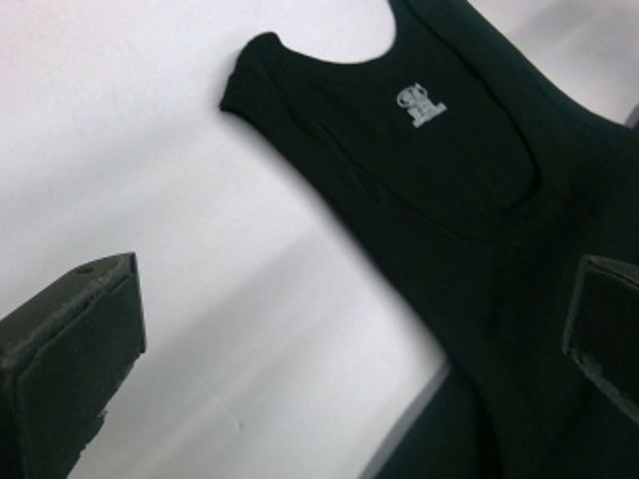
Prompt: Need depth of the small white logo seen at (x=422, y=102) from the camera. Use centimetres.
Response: 25.8 centimetres

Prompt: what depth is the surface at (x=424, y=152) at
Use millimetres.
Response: 243 millimetres

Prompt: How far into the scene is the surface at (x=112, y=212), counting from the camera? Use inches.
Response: 7.1 inches

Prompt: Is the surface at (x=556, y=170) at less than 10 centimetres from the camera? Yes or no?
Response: no

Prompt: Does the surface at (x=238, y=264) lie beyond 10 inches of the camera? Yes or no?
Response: no

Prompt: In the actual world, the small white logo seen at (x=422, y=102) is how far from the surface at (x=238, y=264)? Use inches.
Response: 5.9 inches

